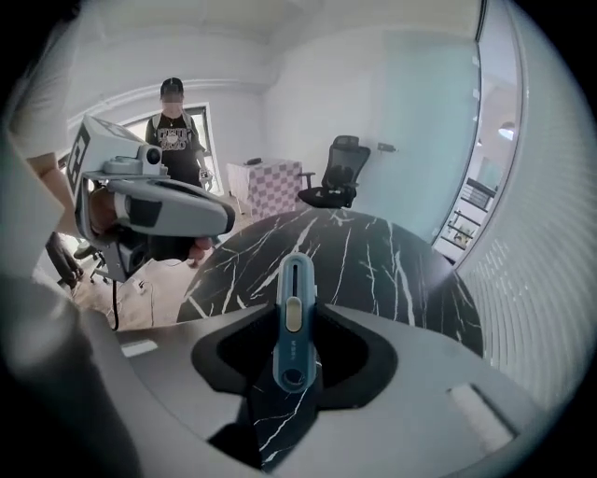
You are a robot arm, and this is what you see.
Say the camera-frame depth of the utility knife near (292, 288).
roughly 105 mm
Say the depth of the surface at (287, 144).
roughly 2100 mm
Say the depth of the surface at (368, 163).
roughly 1380 mm
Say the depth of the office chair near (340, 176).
roughly 1561 mm
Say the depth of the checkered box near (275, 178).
roughly 1390 mm
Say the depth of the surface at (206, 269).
roughly 354 mm
